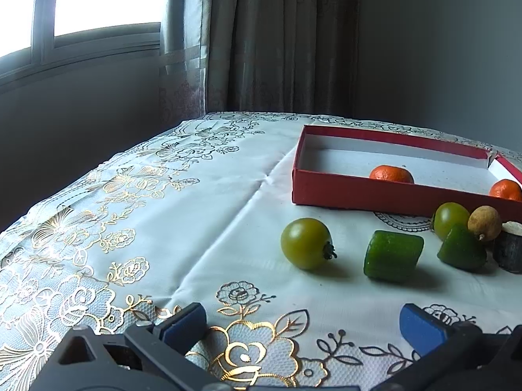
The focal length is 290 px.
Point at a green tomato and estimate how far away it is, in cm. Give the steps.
Position in the image: (306, 239)
Edges: (295, 220), (318, 267)
Apparent size = √((318 − 295)² + (267 − 220)²) = 52 px
Physical size ≈ 3.4 cm
Depth = focal length × physical size ÷ apparent size = 290 × 3.4 ÷ 52 = 19.0 cm
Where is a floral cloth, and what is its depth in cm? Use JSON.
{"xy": [181, 220], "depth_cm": 24.2}
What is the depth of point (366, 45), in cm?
114.2
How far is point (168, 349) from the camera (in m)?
0.08
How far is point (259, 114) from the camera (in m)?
0.64
